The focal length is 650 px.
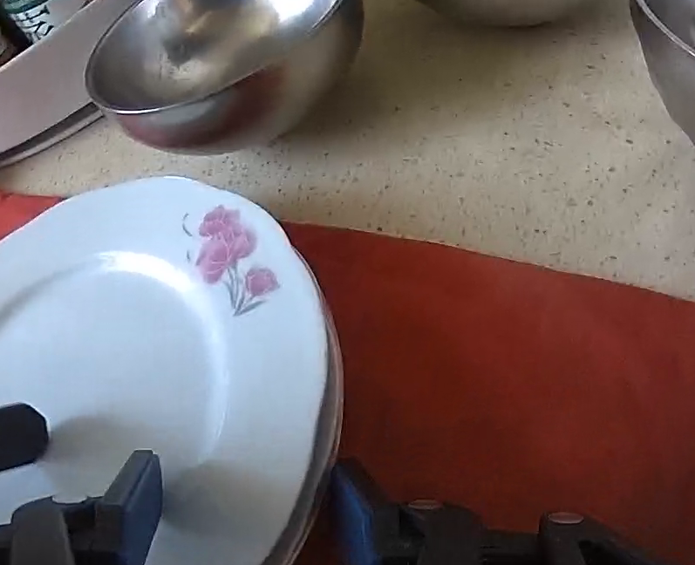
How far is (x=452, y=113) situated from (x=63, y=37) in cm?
17.8

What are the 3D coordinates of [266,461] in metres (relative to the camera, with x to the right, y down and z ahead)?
(-0.017, 0.038, 0.133)

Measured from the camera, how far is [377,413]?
0.563 ft

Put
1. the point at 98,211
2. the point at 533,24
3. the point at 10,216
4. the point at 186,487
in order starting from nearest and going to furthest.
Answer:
the point at 186,487, the point at 98,211, the point at 533,24, the point at 10,216

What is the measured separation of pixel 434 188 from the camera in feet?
0.71

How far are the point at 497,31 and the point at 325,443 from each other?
0.20 meters

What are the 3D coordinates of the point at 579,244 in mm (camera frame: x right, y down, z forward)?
(71, -12, 189)

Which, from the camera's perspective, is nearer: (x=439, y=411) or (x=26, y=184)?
(x=439, y=411)

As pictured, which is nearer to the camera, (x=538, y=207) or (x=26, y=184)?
(x=538, y=207)

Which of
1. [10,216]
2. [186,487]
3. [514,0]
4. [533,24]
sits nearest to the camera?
[186,487]

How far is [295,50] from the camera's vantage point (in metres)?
0.20

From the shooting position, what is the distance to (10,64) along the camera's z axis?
261 mm

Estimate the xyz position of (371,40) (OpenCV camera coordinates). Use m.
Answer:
(0.013, -0.107, 0.276)

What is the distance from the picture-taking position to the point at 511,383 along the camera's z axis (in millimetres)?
165

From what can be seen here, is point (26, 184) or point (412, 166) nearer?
point (412, 166)

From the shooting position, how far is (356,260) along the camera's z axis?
0.20 meters

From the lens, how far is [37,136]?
304mm

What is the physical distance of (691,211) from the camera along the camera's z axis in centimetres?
18.3

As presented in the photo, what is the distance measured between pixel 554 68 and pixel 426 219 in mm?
86

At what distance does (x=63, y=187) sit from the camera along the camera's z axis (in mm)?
287

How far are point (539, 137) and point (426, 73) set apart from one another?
5.9 cm

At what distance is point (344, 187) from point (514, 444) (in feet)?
0.37

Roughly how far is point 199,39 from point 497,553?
23.8 centimetres
